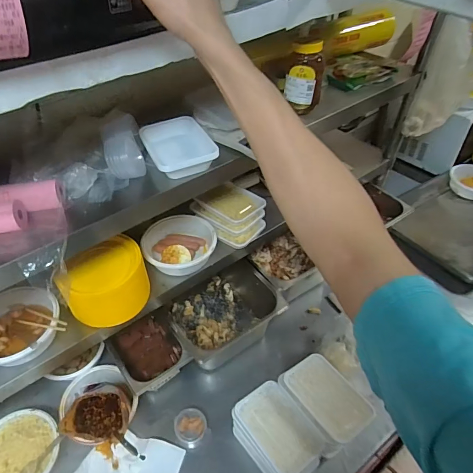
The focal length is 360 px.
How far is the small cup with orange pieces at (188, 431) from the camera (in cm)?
81.1
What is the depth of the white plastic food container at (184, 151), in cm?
68.6
